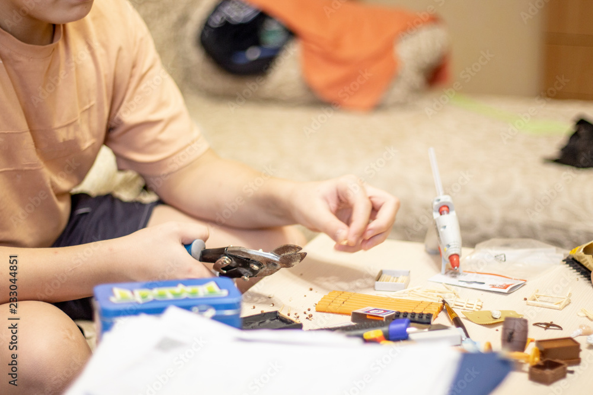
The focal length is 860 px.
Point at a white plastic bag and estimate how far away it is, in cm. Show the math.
Pixel: (513, 257)
Edges: (461, 260), (566, 255)
Size in pixels = √((566 − 461)² + (260 − 255)²) = 105 px
Actual size ≈ 16.7 cm
Distance = focal length × actual size ÷ size in pixels = 860 × 16.7 ÷ 105 = 136.8 cm
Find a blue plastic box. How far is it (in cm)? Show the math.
Pixel: (166, 296)
Edges: (95, 303), (239, 297)
Size in pixels = √((239 − 95)² + (303 − 297)²) = 144 px
Actual size ≈ 15.4 cm
Distance = focal length × actual size ÷ size in pixels = 860 × 15.4 ÷ 144 = 92.0 cm
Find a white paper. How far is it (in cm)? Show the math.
Pixel: (479, 281)
Edges: (428, 279), (522, 285)
Size in pixels = √((522 − 428)² + (285 − 279)²) = 94 px
Actual size ≈ 13.7 cm
Distance = focal length × actual size ÷ size in pixels = 860 × 13.7 ÷ 94 = 125.3 cm
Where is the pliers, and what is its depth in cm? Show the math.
Pixel: (246, 259)
Edges: (187, 251), (302, 259)
Size in pixels = √((302 − 187)² + (259 − 251)²) = 115 px
Actual size ≈ 14.9 cm
Distance = focal length × actual size ÷ size in pixels = 860 × 14.9 ÷ 115 = 111.4 cm
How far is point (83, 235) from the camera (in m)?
1.451
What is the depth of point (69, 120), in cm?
136.0
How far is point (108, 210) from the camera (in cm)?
151.6
